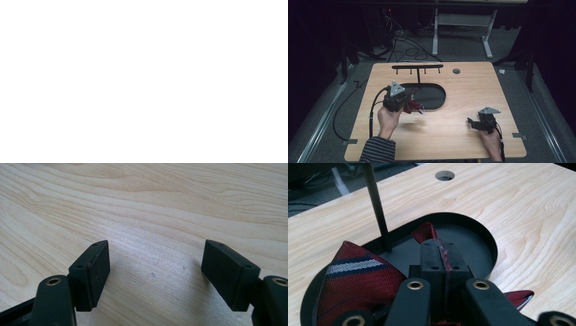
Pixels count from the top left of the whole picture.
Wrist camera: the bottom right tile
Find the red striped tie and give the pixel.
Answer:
[358, 284]

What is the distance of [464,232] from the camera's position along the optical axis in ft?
1.172

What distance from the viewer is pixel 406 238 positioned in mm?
345

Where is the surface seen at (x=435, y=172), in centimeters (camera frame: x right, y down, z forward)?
(1.0, -18.8, 49.8)

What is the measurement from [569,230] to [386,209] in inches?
13.80

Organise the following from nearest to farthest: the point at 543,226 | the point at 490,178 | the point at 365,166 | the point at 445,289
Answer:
the point at 445,289 < the point at 365,166 < the point at 543,226 < the point at 490,178

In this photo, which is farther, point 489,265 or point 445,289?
point 489,265

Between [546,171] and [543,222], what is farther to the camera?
[546,171]

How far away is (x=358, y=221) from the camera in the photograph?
0.381 m

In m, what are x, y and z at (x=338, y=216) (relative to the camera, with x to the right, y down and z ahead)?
(-0.199, -0.060, 0.391)

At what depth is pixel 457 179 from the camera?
1.563 feet

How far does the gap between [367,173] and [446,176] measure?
311 mm

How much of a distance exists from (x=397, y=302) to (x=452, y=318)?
1.36 inches

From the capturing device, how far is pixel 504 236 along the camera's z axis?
0.353 m

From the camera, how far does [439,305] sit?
0.278 ft

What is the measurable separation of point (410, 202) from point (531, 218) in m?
0.246

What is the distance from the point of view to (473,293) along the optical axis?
0.069m

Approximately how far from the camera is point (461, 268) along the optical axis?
84mm
